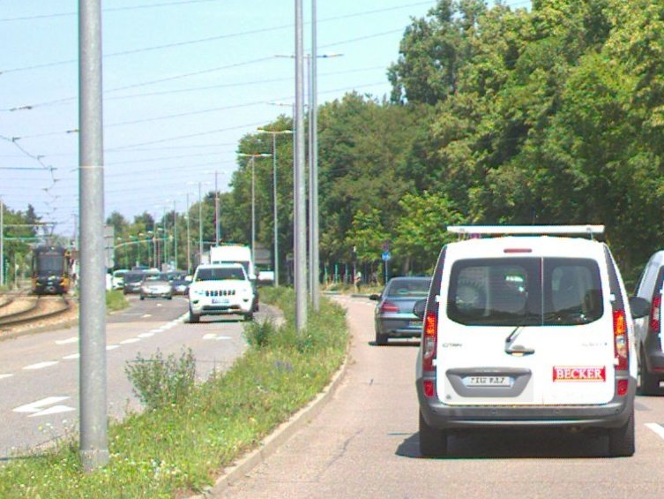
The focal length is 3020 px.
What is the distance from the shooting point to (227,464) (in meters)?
20.1

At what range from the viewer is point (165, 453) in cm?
2057

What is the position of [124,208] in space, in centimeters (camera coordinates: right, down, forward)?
(-133, -26, 1959)

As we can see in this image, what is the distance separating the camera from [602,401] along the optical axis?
2316cm

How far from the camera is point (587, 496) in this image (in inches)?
780

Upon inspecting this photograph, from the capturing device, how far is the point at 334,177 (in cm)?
4665

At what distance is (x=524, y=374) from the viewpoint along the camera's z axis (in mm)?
23234

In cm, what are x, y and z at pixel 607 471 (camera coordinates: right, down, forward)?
(200, 160, 2192)

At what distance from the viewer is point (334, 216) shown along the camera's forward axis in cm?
4660

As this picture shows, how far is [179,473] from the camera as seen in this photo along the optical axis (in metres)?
18.4

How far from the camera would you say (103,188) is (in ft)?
64.3
